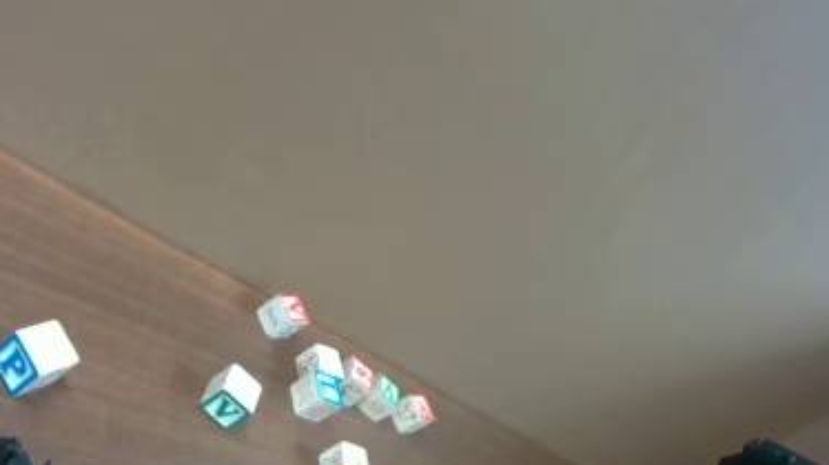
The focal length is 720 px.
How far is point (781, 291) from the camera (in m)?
0.83
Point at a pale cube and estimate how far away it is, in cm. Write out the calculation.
Position in the image: (36, 355)
Endpoints: (18, 331), (49, 384)
Apparent size = √((49 - 18)² + (384 - 331)²) = 61 px
Physical size ≈ 3.5 cm
Depth = focal length × physical size / apparent size = 720 × 3.5 / 61 = 41.3 cm
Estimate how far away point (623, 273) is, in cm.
75.4
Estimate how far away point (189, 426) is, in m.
0.51
